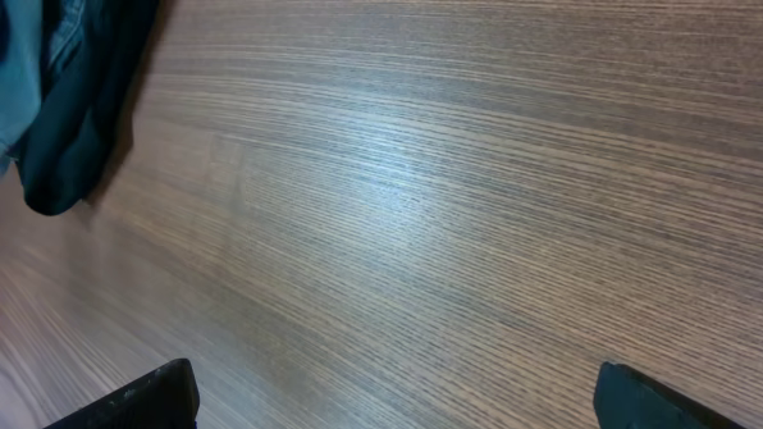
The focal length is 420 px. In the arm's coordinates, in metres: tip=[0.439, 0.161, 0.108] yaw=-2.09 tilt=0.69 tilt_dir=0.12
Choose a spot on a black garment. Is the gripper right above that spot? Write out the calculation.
Black garment: at (67, 146)
Going straight down, the gripper lands at: (514, 325)
Gap right in the picture ≈ -0.387 m
Gap up in the picture ≈ 0.136 m
Picture right, in the arm's axes = (cos(yaw), sin(yaw)) = (cos(-2.09), sin(-2.09)) = (-0.496, -0.868)
Picture up, in the arm's axes = (-sin(yaw), cos(yaw)) = (0.868, -0.496)
Move = gap right × picture right + gap up × picture up = -0.387 × (-0.496, -0.868) + 0.136 × (0.868, -0.496) = (0.310, 0.268) m
Target = tip + move = (0.439, 0.161) + (0.310, 0.268) = (0.749, 0.429) m
Distance to move = √(0.310² + 0.268²) = 0.410 m
Lined up (within 0.02 m)? 0.410 ≥ 0.02, so no
